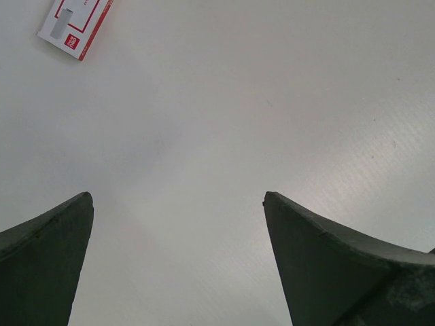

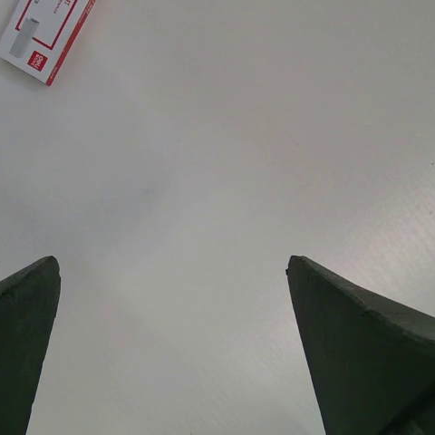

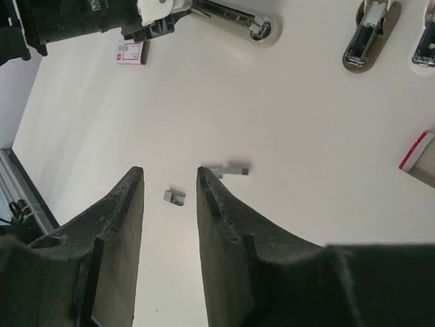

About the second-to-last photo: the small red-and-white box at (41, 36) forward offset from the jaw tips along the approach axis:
165 mm
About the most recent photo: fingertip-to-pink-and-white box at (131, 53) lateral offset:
Left: 63 mm
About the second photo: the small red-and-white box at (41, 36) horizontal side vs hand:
Left
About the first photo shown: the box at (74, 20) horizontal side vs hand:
Left
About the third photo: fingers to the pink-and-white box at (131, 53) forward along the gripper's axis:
367 mm
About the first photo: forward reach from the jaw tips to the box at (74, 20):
163 mm
